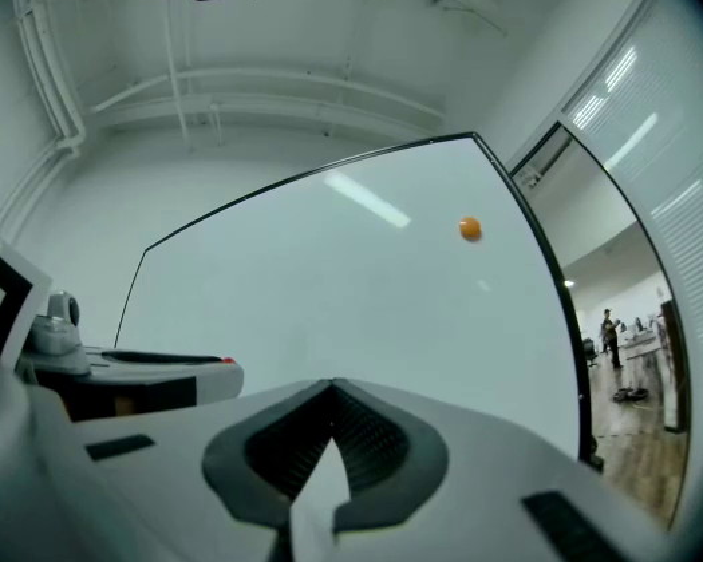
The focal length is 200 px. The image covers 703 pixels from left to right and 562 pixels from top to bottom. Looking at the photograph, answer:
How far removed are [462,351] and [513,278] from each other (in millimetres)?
115

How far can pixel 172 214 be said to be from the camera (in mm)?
1016

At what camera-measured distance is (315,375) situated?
24.9 centimetres

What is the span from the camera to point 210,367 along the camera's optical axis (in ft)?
0.33

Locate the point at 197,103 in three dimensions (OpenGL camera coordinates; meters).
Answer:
(-1.201, 1.422, -1.014)

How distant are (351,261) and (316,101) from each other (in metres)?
2.01

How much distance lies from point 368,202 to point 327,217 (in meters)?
0.08

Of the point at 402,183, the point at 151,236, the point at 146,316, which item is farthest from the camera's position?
the point at 151,236

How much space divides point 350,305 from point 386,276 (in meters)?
0.06

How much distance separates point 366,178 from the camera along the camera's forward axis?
0.36 meters

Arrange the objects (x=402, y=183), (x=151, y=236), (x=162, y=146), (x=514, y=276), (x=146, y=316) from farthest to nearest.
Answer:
1. (x=162, y=146)
2. (x=151, y=236)
3. (x=146, y=316)
4. (x=402, y=183)
5. (x=514, y=276)

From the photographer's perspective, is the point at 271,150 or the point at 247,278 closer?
the point at 247,278

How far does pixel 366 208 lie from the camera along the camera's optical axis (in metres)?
0.33

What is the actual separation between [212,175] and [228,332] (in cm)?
152.3

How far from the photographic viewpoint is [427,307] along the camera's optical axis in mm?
246

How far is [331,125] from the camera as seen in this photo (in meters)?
1.77

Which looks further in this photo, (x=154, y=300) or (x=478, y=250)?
(x=154, y=300)

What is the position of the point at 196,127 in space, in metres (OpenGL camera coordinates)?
(-1.482, 1.495, -1.336)

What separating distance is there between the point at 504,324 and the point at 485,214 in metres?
0.16

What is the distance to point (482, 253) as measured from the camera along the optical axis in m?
0.25

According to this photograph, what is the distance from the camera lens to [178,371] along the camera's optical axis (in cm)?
7.8

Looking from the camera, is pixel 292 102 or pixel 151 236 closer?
pixel 151 236

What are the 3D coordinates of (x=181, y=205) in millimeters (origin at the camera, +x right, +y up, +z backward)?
(-1156, 516, -1061)
